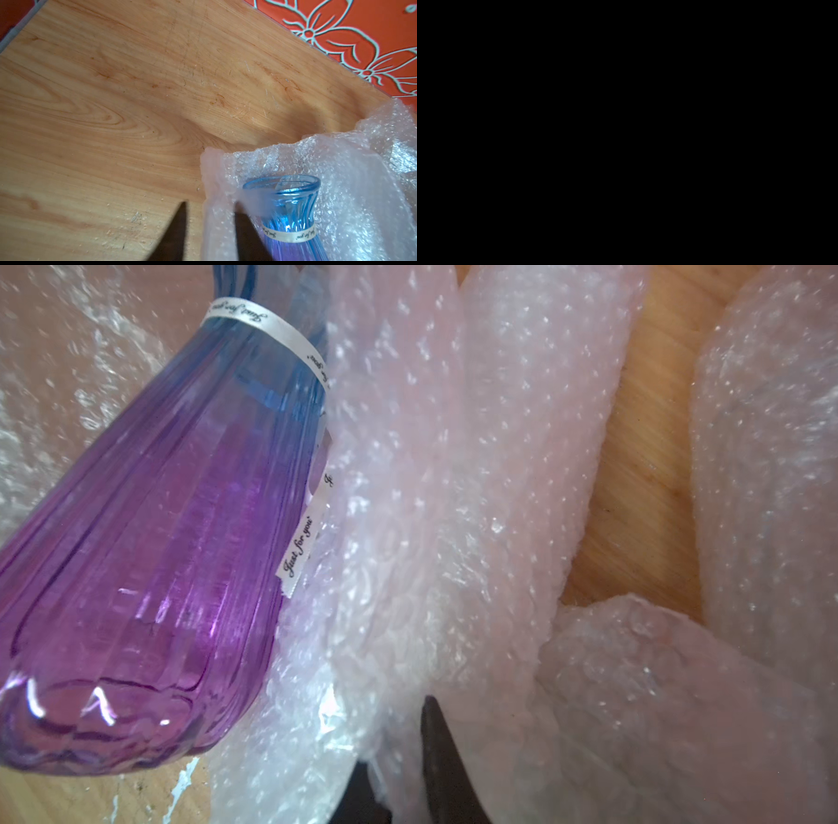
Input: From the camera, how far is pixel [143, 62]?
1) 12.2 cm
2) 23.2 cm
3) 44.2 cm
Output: 2) 23.2 cm
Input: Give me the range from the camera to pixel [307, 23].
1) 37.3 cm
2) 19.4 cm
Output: 1) 37.3 cm
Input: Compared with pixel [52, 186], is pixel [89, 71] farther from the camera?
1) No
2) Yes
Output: 2) Yes
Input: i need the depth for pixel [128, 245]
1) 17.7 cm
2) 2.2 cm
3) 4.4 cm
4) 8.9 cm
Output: 1) 17.7 cm
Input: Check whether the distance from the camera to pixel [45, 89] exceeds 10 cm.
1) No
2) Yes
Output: 2) Yes
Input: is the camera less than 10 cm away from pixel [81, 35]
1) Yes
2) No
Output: 2) No
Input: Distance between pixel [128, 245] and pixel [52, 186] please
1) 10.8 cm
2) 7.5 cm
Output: 1) 10.8 cm
